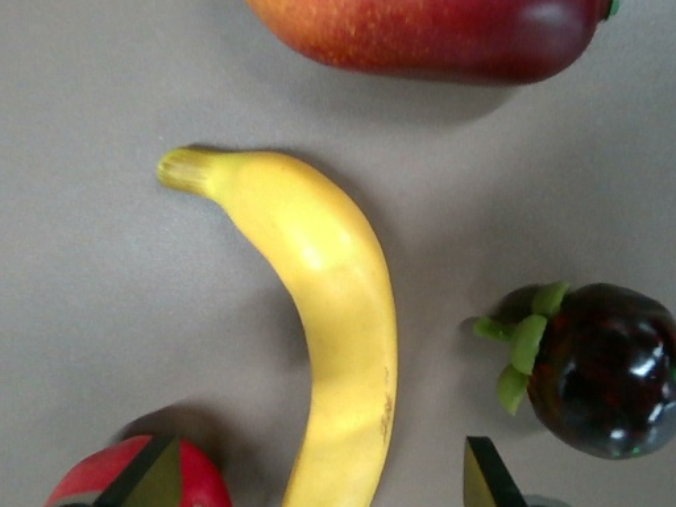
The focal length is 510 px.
Q1. Determine whether the surface at (581, 121) is positioned farther from the camera than the surface at (160, 431).
A1. No.

Q2. Between the surface at (222, 45) and the surface at (160, 431), what's the distance?
A2. Approx. 6.8 inches.

Q3. Checking: how far is the surface at (222, 45) from my camera right now?
A3. Approx. 7.8 inches.

Q4. Which sits further from the lens, the surface at (191, 414) or the surface at (426, 124)?
A4. The surface at (191, 414).

Q5. Does the gap between the lens and the surface at (475, 402) exceed 20 inches?
A5. No.

Q6. How far from the camera would you say the surface at (384, 96) is?
A6. Approx. 7.8 inches.

